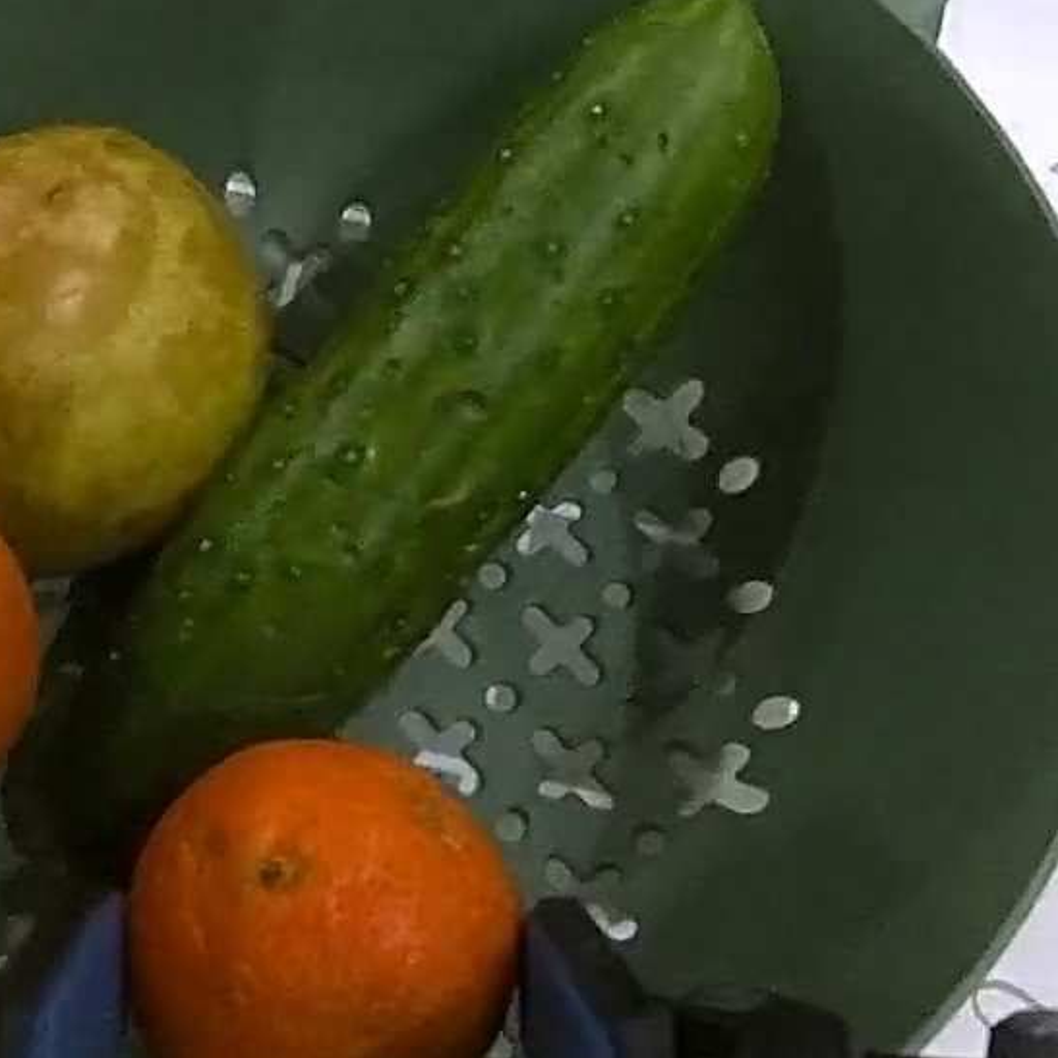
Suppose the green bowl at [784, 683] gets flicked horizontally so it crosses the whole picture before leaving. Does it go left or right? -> Left
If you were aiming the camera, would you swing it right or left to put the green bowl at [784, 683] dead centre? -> Right
